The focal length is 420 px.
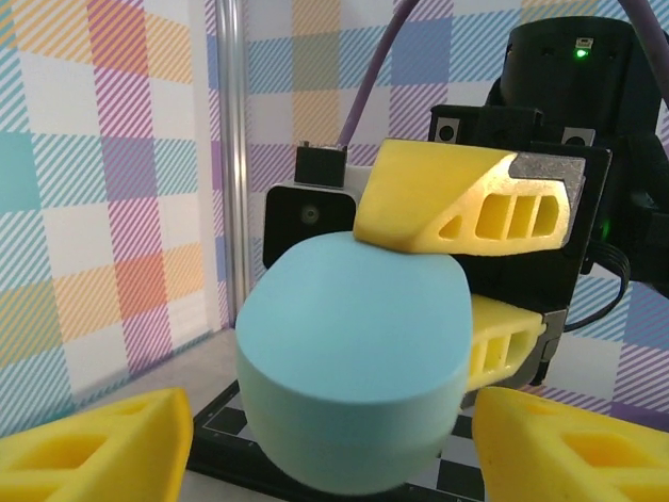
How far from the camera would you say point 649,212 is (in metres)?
0.183

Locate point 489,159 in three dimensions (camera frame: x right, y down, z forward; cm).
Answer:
(3.6, -2.1, 9.7)

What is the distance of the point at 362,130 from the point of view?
2.242ft

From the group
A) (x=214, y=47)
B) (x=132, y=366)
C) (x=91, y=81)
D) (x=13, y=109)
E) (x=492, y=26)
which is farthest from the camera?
(x=214, y=47)

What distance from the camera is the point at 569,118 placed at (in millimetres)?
193

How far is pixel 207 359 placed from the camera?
666 mm

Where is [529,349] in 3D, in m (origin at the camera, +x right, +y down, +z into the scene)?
(0.058, 0.029, 0.125)

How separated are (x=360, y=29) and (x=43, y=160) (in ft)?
1.587

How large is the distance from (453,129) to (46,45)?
0.538 metres

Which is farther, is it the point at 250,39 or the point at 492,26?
the point at 250,39

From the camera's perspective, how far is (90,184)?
0.549 m

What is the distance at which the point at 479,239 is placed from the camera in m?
0.100

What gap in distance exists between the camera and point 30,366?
49.9cm

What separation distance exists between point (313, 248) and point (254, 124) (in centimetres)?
73.2

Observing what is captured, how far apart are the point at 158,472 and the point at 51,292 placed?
1.787 feet

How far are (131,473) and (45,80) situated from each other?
57.5 cm

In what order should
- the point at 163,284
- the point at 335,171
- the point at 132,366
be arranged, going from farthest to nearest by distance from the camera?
the point at 163,284
the point at 132,366
the point at 335,171

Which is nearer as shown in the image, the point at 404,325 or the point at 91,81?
the point at 404,325

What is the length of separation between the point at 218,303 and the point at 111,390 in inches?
9.99

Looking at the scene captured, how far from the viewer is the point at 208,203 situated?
0.759m

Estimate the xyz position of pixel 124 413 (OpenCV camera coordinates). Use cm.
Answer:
(-4.0, 3.1, 7.8)

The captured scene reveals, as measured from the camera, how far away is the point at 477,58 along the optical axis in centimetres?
59.1

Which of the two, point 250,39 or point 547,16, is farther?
point 250,39
